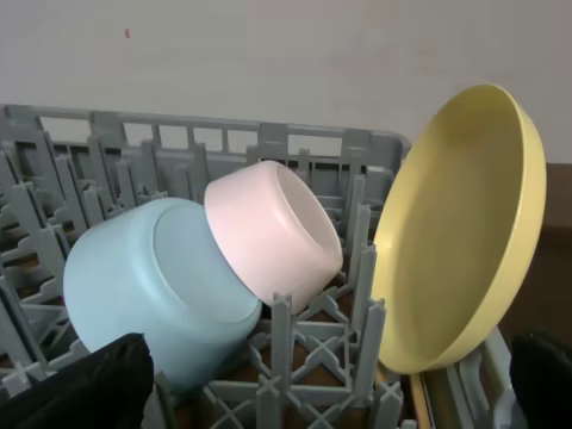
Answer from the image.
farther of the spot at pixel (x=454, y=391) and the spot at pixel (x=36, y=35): The spot at pixel (x=36, y=35).
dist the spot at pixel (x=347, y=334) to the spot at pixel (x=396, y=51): 419 mm.
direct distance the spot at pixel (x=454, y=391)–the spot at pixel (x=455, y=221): 109 mm.
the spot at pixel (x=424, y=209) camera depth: 299 mm.
